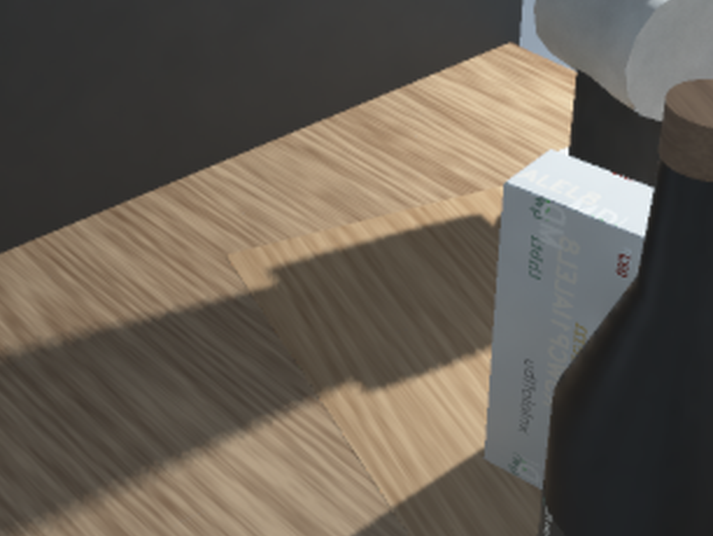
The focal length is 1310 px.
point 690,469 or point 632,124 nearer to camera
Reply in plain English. In this photo, of point 690,469 and point 632,124, the one closer to the camera is point 690,469.
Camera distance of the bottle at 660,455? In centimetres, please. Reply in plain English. By my estimate, the bottle at 660,455 is 39.7cm from the camera.
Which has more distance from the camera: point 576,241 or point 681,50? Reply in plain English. Measured from the camera, the farther of point 681,50 and point 576,241 is point 681,50.
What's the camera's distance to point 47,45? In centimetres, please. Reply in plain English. The camera sees point 47,45 at a depth of 78.4cm.
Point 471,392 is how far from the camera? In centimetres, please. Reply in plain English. From the lens, point 471,392 is about 72.1cm away.
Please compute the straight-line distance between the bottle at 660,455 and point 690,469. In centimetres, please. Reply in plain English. The straight-line distance between the bottle at 660,455 and point 690,469 is 1.0cm.
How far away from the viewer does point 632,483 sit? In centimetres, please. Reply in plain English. Point 632,483 lies at roughly 40.1cm from the camera.
